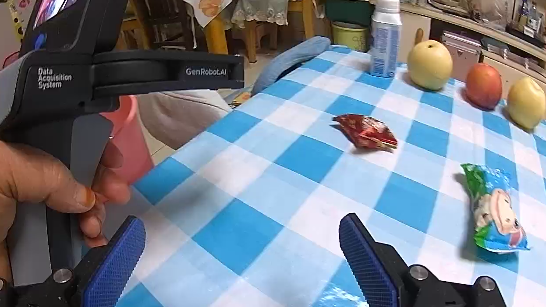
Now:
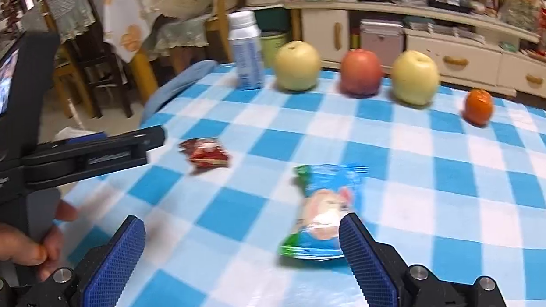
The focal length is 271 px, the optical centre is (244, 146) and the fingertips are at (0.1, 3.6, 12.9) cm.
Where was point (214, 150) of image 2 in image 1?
[383, 131]
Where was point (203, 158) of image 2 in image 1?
[373, 137]
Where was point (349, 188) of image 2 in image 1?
[509, 192]
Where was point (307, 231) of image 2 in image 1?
[494, 227]
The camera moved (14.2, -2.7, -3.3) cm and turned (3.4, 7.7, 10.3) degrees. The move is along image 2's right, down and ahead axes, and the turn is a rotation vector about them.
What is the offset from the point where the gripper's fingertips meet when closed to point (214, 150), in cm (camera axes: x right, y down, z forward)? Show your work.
Match in image 1: (383, 131)
Lens distortion: too large to triangulate
Depth by eye ≈ 31.1 cm
Right of the camera = (x - centre x) · depth / focal length = (214 - 244) · 31.1 / 271 = -3.4 cm
Down from the camera = (y - centre y) · depth / focal length = (150 - 146) · 31.1 / 271 = 0.5 cm
Offset = (right, down, depth) - fingertips = (-3.4, 0.5, 31.1) - (0.1, 3.6, 12.9) = (-3.5, -3.1, 18.2) cm
Between the fingers? no
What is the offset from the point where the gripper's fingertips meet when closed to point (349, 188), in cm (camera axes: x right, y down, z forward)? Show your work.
Match in image 1: (509, 192)
Lens distortion: too large to triangulate
Depth by eye ≈ 22.5 cm
Right of the camera ≈ 9.3 cm
Down from the camera ≈ 3.8 cm
Offset = (right, down, depth) - fingertips = (9.3, 3.8, 22.5) - (0.1, 3.6, 12.9) = (9.2, 0.2, 9.6) cm
Between the fingers? no
